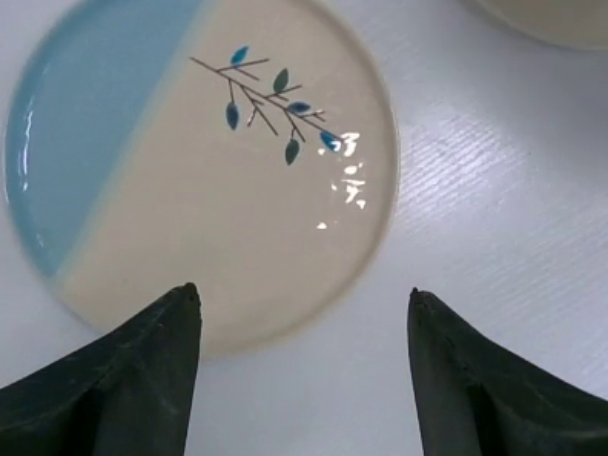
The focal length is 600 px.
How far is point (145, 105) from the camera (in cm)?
31.7
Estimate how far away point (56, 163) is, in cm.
31.5
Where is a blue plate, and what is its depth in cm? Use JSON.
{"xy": [198, 154], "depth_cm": 31.9}
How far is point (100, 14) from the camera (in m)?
0.32
